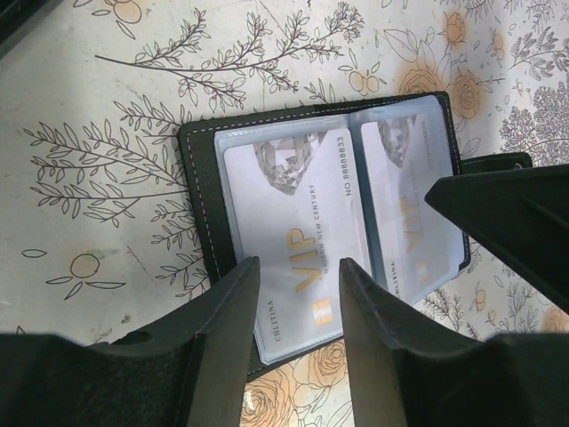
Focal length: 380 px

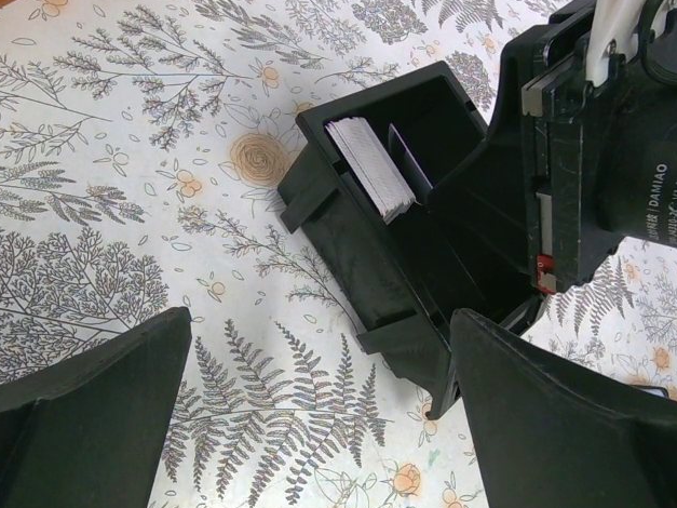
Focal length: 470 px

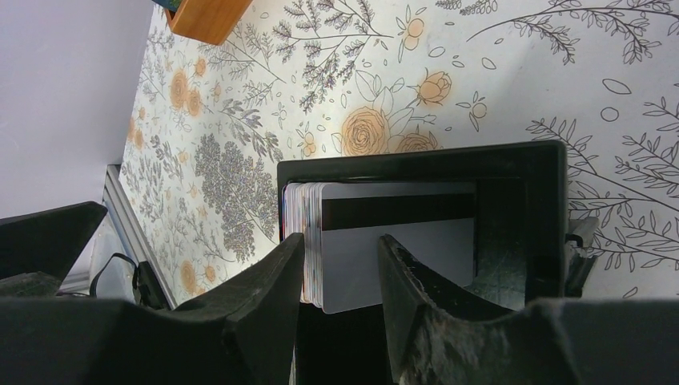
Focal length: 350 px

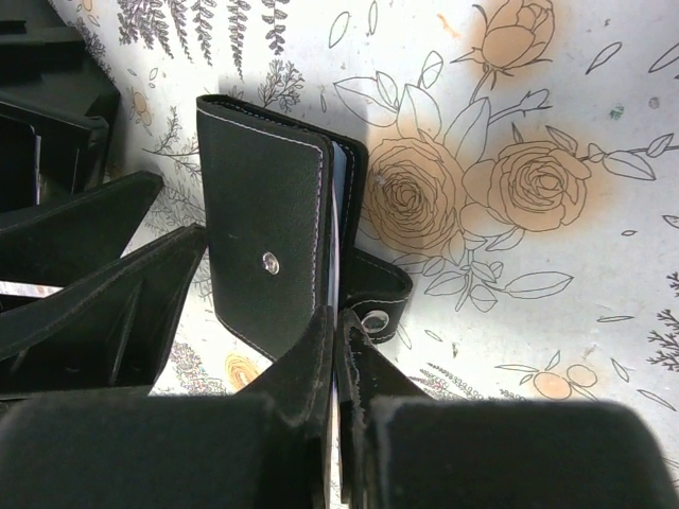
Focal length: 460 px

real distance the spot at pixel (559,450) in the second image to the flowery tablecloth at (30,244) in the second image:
25 cm
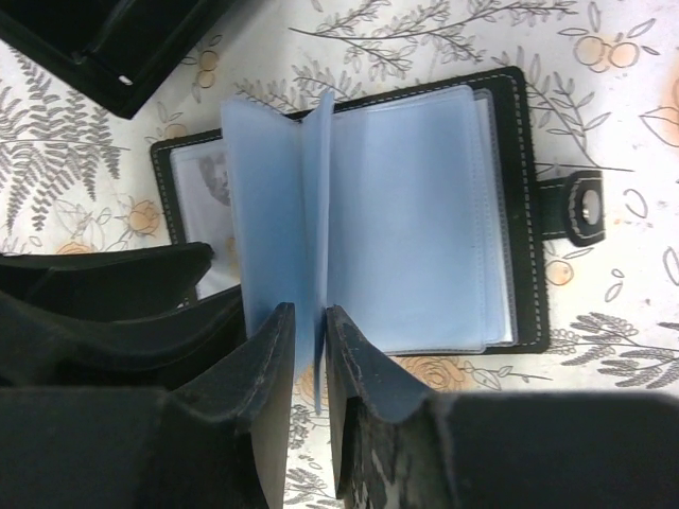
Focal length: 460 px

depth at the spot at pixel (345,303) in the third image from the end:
14 cm
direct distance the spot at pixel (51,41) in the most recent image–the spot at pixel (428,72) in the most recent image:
14 cm
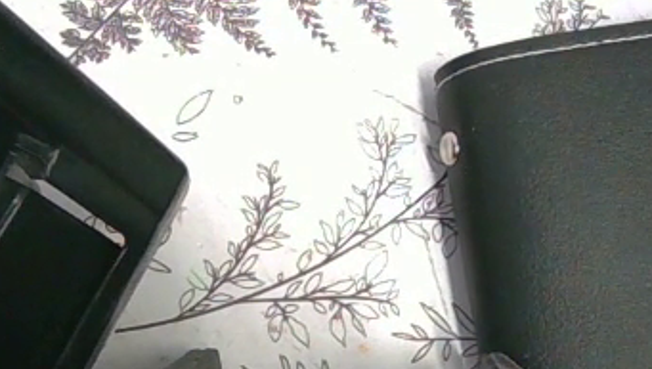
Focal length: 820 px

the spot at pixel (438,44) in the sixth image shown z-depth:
17 cm
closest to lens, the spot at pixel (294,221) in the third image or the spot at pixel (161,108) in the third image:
The spot at pixel (294,221) in the third image
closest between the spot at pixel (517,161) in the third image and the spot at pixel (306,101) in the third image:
The spot at pixel (517,161) in the third image
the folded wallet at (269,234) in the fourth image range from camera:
17 cm
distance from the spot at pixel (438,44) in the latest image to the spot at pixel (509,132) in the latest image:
3 cm
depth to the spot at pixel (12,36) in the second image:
26 cm
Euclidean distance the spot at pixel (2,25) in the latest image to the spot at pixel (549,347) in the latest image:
10 cm
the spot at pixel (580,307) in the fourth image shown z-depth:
13 cm
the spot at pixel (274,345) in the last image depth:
15 cm
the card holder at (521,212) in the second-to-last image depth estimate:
17 cm
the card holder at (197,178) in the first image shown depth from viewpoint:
14 cm
